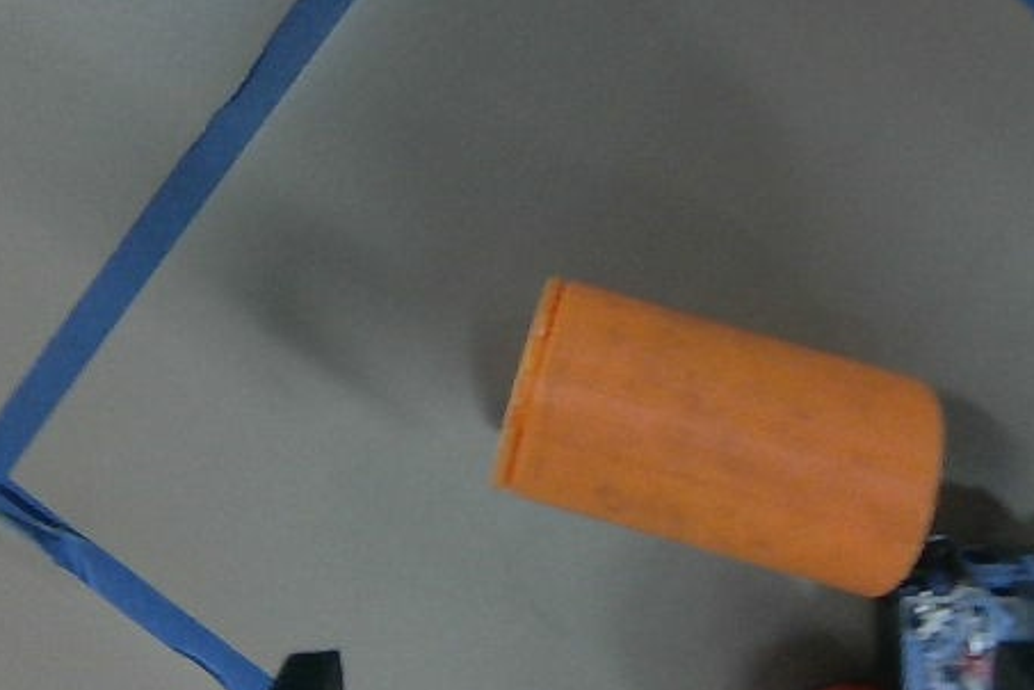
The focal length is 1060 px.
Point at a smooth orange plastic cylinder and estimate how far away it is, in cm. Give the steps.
Pixel: (770, 453)
Endpoints: (516, 379), (935, 500)
Span in the image = sqrt((935 - 516)^2 + (500 - 379)^2) = 436 px
True span ≈ 8.1 cm
Distance from the camera = focal length * true span / span in the image = 1060 * 8.1 / 436 = 19.7 cm
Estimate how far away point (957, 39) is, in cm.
22.5
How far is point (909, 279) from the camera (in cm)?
23.3
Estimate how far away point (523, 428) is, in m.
0.197
